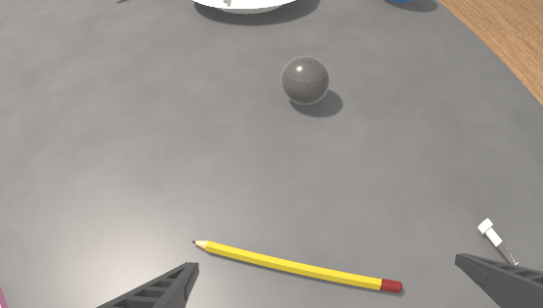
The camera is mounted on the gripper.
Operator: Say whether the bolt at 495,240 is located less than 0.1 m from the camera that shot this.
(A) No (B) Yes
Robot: (A) No
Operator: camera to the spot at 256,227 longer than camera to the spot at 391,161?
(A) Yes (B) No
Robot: (B) No
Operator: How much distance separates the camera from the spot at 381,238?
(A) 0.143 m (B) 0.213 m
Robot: (B) 0.213 m
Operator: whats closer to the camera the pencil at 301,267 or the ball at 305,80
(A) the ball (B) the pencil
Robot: (B) the pencil
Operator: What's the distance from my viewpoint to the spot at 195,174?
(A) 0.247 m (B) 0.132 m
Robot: (A) 0.247 m
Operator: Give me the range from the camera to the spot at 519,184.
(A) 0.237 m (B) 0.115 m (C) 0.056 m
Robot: (A) 0.237 m
